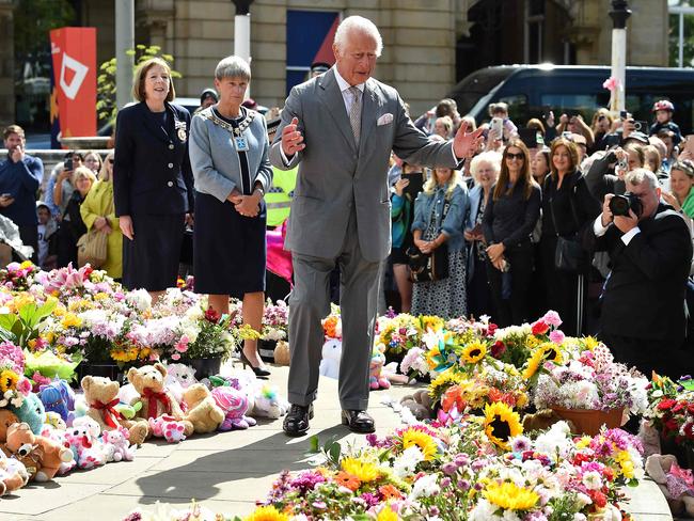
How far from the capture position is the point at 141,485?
10.2 meters

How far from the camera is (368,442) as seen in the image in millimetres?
9860

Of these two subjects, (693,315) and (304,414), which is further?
(693,315)

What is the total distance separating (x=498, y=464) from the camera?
29.9 ft

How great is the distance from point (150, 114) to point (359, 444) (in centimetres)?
501

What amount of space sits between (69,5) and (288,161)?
48234 mm

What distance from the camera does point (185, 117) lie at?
1604cm

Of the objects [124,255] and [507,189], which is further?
[507,189]

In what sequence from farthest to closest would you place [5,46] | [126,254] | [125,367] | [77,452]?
[5,46], [126,254], [125,367], [77,452]

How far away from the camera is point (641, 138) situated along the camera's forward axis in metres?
20.3

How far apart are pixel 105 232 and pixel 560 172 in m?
4.60

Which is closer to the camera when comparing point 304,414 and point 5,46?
point 304,414

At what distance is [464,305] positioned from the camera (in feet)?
66.4

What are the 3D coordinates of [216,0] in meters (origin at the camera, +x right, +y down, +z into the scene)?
(-2.57, -5.10, 45.32)

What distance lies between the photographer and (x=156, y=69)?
15.5 m

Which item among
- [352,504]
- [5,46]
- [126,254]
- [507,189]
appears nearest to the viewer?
[352,504]

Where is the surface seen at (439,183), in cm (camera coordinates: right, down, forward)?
(82, -69, 2051)

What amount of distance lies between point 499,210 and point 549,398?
788 centimetres

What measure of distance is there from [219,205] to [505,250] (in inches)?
215

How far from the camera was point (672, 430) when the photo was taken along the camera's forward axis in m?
12.0

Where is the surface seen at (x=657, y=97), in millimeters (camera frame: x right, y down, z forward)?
(5261, -2762, 39187)

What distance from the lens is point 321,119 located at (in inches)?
468

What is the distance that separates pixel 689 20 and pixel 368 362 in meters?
45.1
